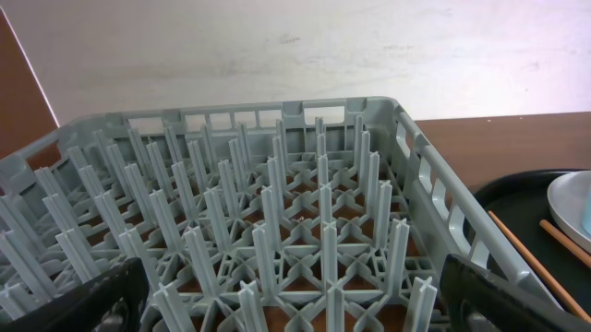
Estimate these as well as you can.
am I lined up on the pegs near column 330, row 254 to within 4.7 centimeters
nope
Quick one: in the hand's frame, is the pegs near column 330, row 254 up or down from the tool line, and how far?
down by 9.3 centimeters
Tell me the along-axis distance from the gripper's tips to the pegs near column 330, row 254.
11.0 centimeters
